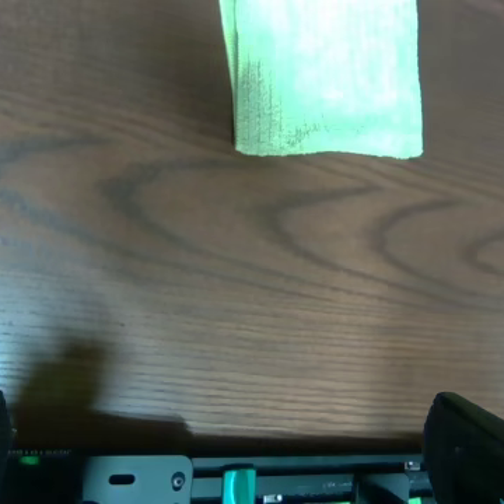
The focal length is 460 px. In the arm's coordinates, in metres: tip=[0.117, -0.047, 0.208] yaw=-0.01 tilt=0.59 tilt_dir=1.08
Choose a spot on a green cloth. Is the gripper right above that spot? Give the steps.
Green cloth: pixel (322, 53)
Spot straight below the gripper: (110, 321)
Gap right in the picture ≈ 0.148 m
Gap up in the picture ≈ 0.199 m
Picture right, in the arm's axes = (cos(yaw), sin(yaw)) = (cos(-0.01), sin(-0.01)) = (1.000, -0.010)
Picture up, in the arm's axes = (-sin(yaw), cos(yaw)) = (0.010, 1.000)
Move = gap right × picture right + gap up × picture up = 0.148 × (1.000, -0.010) + 0.199 × (0.010, 1.000) = (0.150, 0.198) m
Target = tip + move = (0.117, -0.047) + (0.150, 0.198) = (0.267, 0.151) m
Distance to move = √(0.150² + 0.198²) = 0.248 m
Lined up (within 0.02 m)? 0.248 ≥ 0.02, so no
